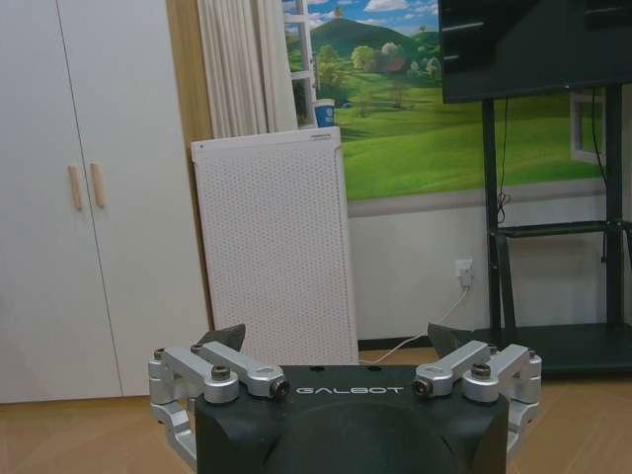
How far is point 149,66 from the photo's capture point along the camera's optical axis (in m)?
1.356

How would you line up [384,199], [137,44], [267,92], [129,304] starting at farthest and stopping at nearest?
1. [384,199]
2. [267,92]
3. [129,304]
4. [137,44]

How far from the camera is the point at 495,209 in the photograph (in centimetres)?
170.6

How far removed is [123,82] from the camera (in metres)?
1.367

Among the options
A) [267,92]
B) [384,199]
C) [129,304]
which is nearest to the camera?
[129,304]

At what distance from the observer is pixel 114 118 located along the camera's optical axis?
1.386 metres

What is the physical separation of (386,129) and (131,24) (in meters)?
1.100

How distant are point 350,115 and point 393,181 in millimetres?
369

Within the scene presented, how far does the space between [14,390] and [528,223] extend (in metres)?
2.349

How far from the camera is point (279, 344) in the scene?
4.876 ft

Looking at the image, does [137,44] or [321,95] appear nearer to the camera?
[137,44]

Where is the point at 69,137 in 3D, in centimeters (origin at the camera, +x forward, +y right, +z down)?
(140.2, -90.4, -38.7)

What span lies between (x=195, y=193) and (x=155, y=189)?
0.461ft

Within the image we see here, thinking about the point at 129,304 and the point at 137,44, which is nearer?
the point at 137,44

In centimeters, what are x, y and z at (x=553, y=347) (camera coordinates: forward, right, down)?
(163.2, 99.5, 43.7)

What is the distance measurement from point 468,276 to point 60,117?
1819 mm

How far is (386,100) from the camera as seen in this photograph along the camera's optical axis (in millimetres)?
1787

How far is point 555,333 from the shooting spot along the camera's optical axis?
1774 millimetres

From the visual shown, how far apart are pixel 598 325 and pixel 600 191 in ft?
2.058

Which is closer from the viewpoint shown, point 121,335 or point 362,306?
point 121,335

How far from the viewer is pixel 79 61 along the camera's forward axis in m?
1.363

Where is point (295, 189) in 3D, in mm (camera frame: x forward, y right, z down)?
(1395, -79, -195)

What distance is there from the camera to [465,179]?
1815 mm
